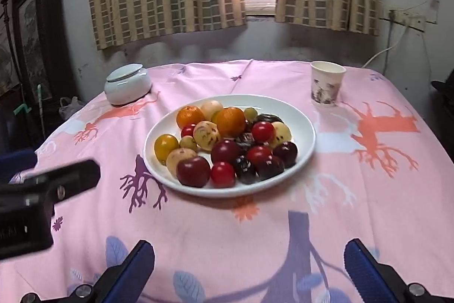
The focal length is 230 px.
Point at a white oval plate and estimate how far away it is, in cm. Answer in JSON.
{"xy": [302, 128], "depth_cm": 34.5}
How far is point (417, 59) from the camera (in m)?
0.848
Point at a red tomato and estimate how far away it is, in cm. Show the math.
Location: (221, 172)
Endpoints: (210, 174), (235, 174)
Size in the image = 235 - 210 = 25 px
Physical size ≈ 2.9 cm
Depth = focal length * physical size / size in the image = 230 * 2.9 / 25 = 26.7 cm
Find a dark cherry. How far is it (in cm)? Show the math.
Location: (269, 167)
Endpoints: (258, 172), (282, 161)
Size in the image = sqrt((282 - 258)^2 + (172 - 161)^2) = 26 px
Physical size ≈ 3.1 cm
Depth = focal length * physical size / size in the image = 230 * 3.1 / 26 = 27.4 cm
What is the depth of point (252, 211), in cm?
26.1
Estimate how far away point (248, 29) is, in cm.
97.2
